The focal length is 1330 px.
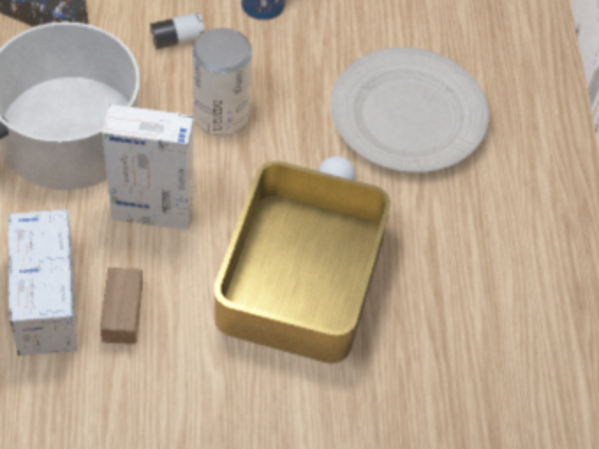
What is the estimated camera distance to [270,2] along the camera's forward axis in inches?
64.38

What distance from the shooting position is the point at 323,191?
4.856 ft

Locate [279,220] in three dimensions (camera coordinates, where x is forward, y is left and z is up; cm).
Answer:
(149.3, 2.3, 0.4)

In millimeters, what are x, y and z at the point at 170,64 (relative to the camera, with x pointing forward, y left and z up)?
(1613, 157, 194)

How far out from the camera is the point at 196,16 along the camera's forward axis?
5.295 ft

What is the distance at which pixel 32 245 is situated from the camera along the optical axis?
4.499ft

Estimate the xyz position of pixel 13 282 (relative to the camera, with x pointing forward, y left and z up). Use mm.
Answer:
(1346, 291, -59)

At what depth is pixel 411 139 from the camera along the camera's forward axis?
156.5 cm

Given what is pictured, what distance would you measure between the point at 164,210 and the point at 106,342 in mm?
161

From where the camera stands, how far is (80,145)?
4.710ft

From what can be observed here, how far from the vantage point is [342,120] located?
156.1 cm

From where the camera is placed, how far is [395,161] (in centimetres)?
153.4

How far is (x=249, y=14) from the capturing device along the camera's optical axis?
1660mm
